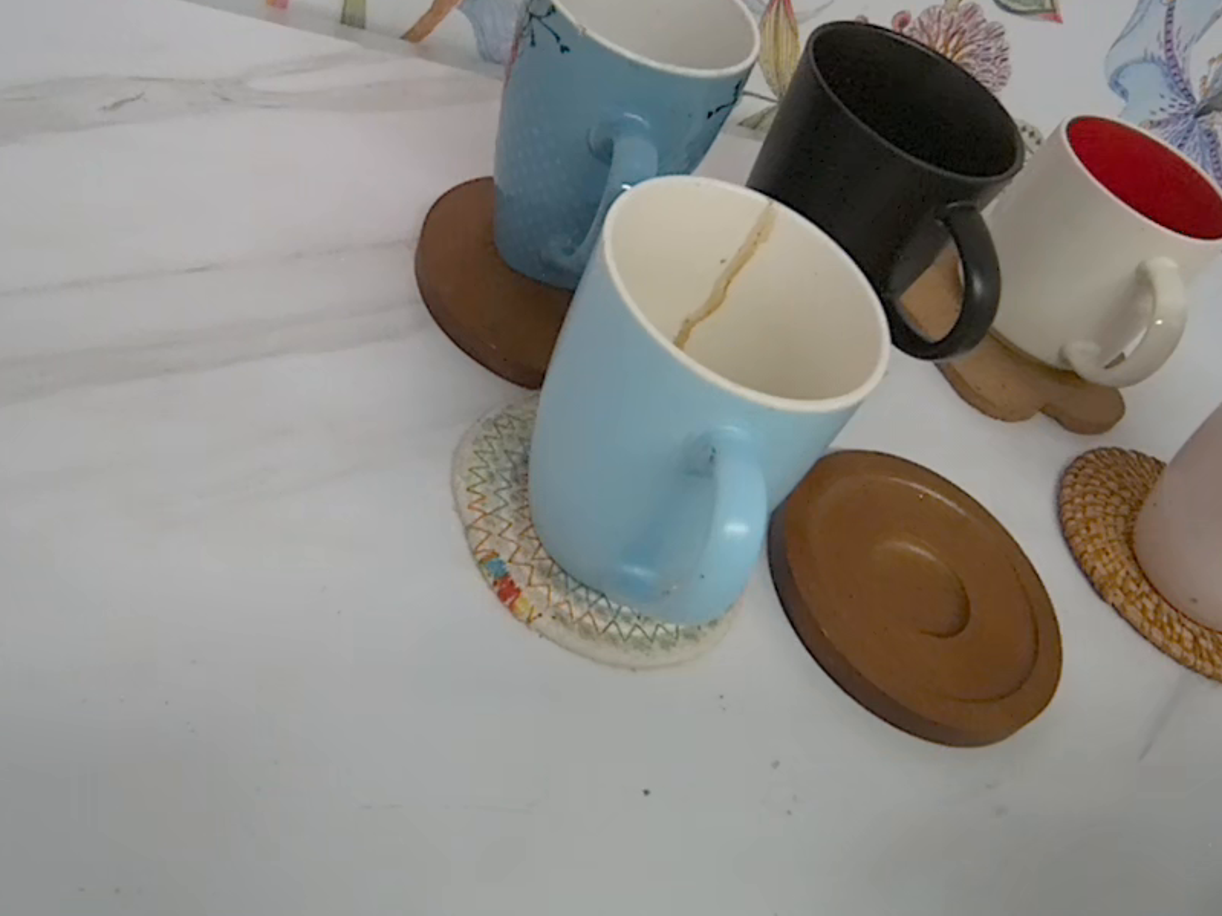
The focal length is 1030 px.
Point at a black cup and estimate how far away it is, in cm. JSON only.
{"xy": [903, 103], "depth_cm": 41.2}
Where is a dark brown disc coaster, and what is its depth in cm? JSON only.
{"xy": [913, 594], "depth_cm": 36.8}
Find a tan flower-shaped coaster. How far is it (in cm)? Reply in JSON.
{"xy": [1106, 485], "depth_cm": 44.3}
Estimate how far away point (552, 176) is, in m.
0.36
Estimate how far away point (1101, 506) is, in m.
0.43
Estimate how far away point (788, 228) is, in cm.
30.1
